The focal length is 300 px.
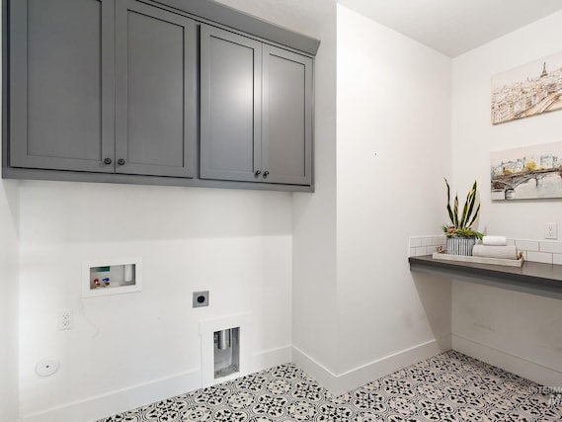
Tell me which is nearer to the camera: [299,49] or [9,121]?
[9,121]

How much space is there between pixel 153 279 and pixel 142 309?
186mm

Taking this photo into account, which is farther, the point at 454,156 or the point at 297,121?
the point at 454,156

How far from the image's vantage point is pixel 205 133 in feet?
5.67

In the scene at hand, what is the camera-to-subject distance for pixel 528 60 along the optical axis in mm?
2084

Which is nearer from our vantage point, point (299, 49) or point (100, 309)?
point (100, 309)

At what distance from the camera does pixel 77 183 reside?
65.0 inches

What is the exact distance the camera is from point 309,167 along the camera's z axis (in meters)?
2.08

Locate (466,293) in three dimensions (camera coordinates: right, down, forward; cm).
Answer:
(151, 67, 245)

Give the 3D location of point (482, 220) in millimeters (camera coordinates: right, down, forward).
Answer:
(1578, 78, 2353)

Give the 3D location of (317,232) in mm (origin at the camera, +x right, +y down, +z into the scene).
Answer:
(251, 150, 2079)

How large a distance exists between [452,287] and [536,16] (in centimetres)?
202

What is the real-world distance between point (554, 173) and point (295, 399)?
2.20 m

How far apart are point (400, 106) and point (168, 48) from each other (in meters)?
1.58

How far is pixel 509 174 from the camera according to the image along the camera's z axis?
2182 millimetres

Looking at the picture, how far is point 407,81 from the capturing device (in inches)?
88.0

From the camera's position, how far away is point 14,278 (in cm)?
147

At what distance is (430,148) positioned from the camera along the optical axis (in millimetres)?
2381

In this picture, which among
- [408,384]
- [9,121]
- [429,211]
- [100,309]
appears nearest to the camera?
[9,121]

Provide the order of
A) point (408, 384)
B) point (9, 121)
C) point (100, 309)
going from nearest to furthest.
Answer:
point (9, 121), point (100, 309), point (408, 384)

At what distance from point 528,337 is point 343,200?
1631mm

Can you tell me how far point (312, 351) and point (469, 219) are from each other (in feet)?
5.25

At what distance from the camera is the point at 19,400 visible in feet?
5.06
